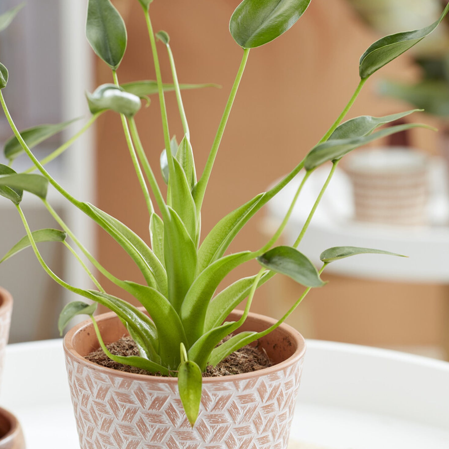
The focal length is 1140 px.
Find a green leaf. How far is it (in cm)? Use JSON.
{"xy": [350, 145], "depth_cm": 53.8}
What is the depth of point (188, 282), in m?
0.64
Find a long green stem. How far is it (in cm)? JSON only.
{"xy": [161, 93], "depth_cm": 62.7}
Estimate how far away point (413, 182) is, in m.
1.60
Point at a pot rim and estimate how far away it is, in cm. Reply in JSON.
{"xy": [174, 379], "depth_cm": 59.5}
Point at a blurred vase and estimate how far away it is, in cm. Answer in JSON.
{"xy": [390, 185], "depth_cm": 159.5}
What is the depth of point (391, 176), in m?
1.59
